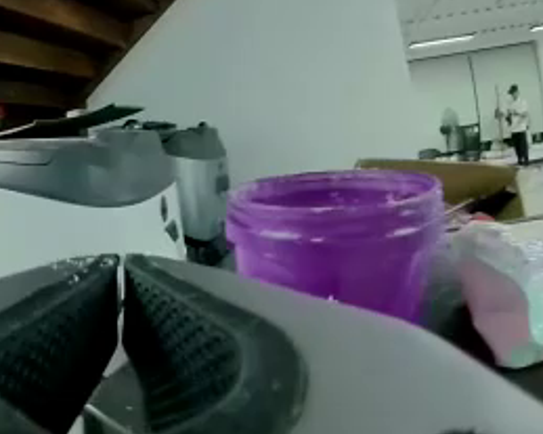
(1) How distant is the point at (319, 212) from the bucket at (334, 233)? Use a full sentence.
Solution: The bucket at (334, 233) and the point at (319, 212) are 15 millimeters apart.
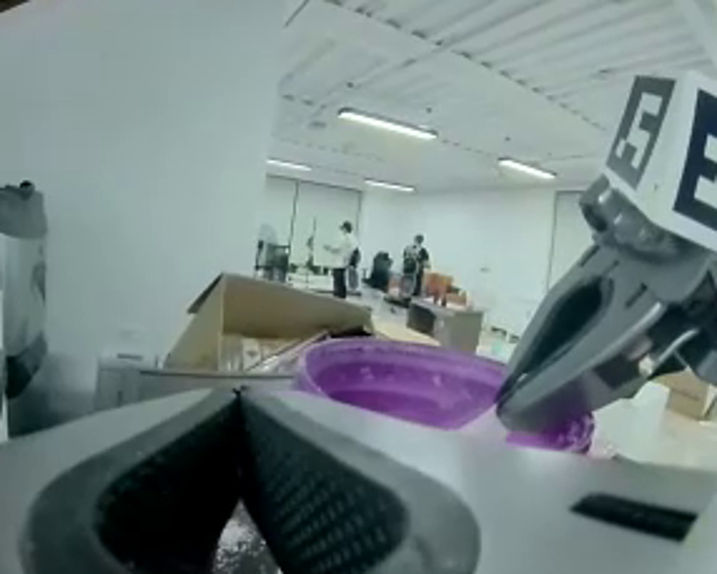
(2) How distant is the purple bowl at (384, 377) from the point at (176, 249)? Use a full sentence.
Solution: The point at (176, 249) and the purple bowl at (384, 377) are 1253 millimeters apart.
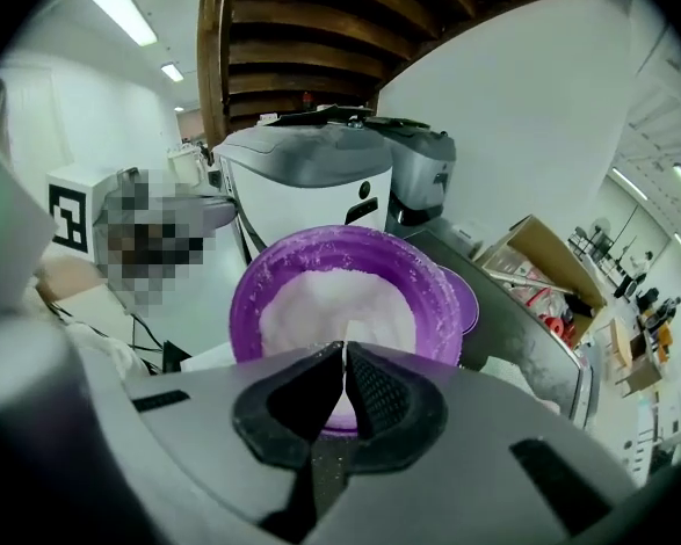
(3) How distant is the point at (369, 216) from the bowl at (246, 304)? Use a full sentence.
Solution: The bowl at (246, 304) and the point at (369, 216) are 487 millimeters apart.
